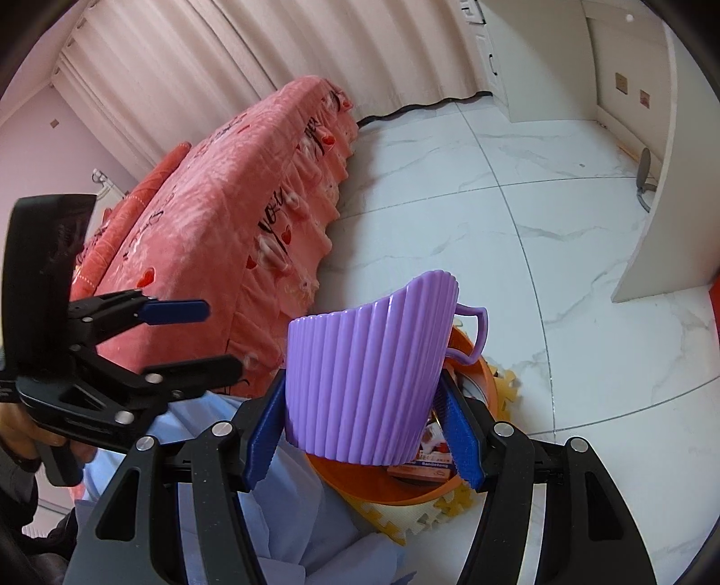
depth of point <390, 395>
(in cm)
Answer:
8.4 cm
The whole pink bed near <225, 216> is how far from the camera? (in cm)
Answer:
51.3 cm
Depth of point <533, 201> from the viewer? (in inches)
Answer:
29.0 in
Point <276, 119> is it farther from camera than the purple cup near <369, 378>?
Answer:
yes
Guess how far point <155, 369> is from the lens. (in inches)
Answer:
4.1 in
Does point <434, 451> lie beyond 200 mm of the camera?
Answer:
yes
